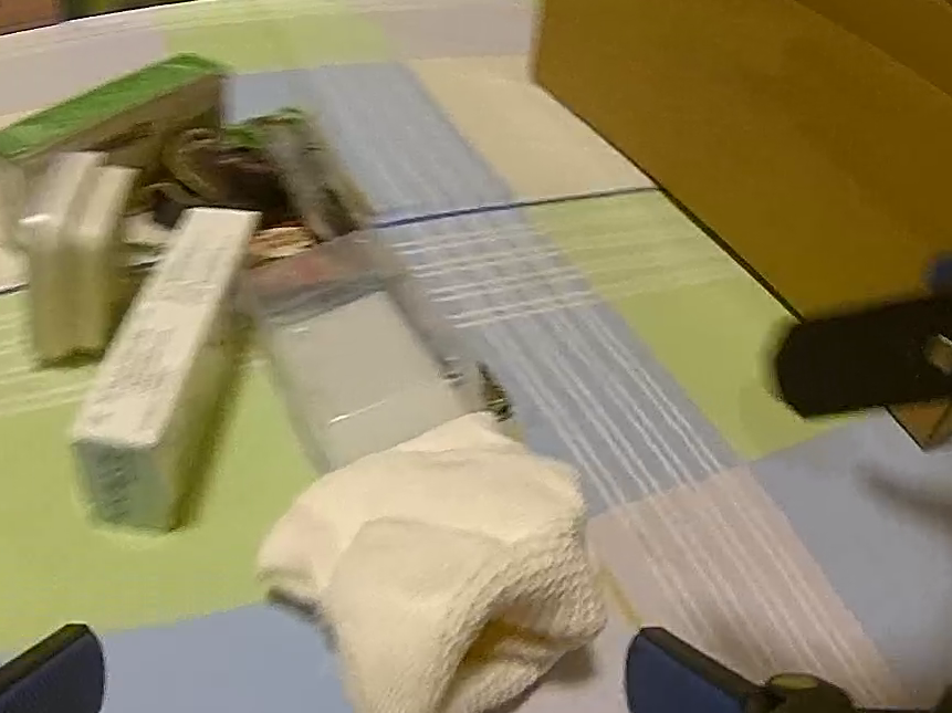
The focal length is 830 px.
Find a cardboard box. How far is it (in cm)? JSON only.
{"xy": [839, 124], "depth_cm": 28.9}
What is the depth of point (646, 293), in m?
0.359
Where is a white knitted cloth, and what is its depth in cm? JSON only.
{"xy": [440, 558], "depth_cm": 19.7}
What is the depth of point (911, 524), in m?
0.276
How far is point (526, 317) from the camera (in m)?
0.341
